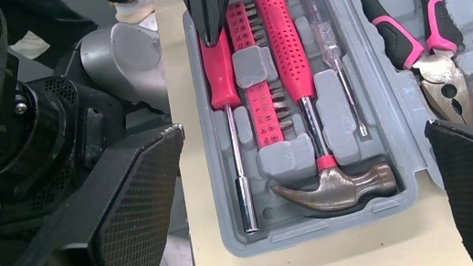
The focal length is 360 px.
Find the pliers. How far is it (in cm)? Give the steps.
Position in the image: (446, 91)
Edges: (387, 55), (454, 25)
Apparent span = sqrt((454 - 387)**2 + (55 - 25)**2) = 73 px
Physical span ~ 4.9 cm
Depth = focal length * physical span / apparent span = 360 * 4.9 / 73 = 24.2 cm
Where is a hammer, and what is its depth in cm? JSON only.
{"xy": [339, 192], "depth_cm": 21.5}
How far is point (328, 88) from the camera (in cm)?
24.4
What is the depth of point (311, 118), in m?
0.24
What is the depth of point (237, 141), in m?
0.24
